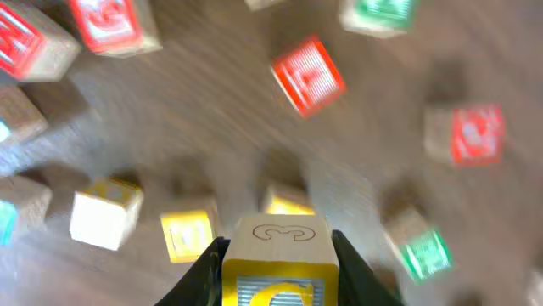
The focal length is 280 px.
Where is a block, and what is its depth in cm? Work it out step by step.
Location: (280, 263)
Opposite edges: (223, 260), (337, 260)
Size in the image = 337 − 223 = 114 px
Physical size ≈ 3.1 cm
Distance = focal length × physical size / size in the image = 280 × 3.1 / 114 = 7.6 cm
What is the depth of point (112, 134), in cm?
18.9
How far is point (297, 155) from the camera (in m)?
0.20
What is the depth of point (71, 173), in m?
0.20
